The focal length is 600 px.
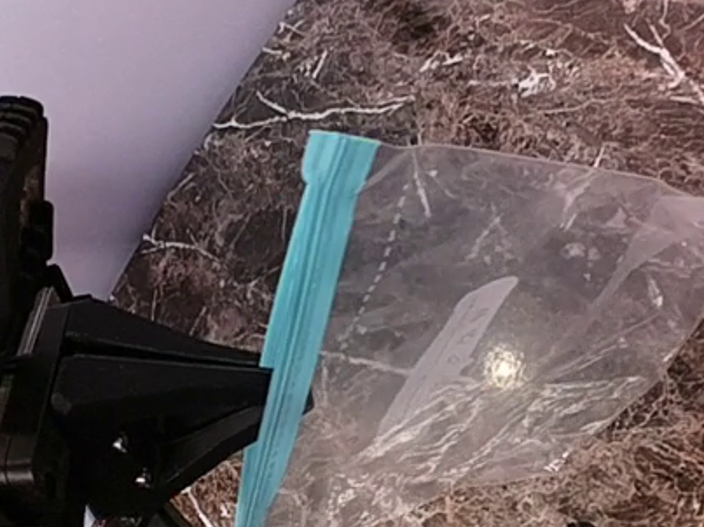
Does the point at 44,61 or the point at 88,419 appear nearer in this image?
the point at 88,419

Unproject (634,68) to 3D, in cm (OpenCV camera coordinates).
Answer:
(21.8, -14.9, 40.9)

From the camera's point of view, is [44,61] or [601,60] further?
[44,61]

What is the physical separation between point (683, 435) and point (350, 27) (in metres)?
0.539

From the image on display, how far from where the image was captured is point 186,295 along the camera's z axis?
598 mm

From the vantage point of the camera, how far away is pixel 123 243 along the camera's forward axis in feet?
2.348

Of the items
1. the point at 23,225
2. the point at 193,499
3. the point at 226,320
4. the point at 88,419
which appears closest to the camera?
the point at 23,225

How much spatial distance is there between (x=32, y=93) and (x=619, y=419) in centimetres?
64.5

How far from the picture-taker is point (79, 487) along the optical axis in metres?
0.168

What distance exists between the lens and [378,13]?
62.4 cm

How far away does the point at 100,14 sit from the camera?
61.8 centimetres

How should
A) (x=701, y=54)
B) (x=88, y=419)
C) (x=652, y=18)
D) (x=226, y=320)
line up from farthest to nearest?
1. (x=226, y=320)
2. (x=652, y=18)
3. (x=701, y=54)
4. (x=88, y=419)

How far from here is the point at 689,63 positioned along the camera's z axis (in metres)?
0.383

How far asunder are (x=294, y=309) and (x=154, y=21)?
629 mm

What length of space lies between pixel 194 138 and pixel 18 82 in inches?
9.64

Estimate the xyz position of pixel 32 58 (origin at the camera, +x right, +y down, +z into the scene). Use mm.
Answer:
(-357, -228, 576)

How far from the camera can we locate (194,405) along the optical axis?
0.173 m

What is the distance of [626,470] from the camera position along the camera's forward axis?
0.997 ft

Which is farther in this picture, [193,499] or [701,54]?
[193,499]

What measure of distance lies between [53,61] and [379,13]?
14.71 inches

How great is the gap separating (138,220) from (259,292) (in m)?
0.275

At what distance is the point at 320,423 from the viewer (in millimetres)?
198

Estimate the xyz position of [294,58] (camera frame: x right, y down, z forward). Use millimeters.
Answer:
(-68, -241, 674)
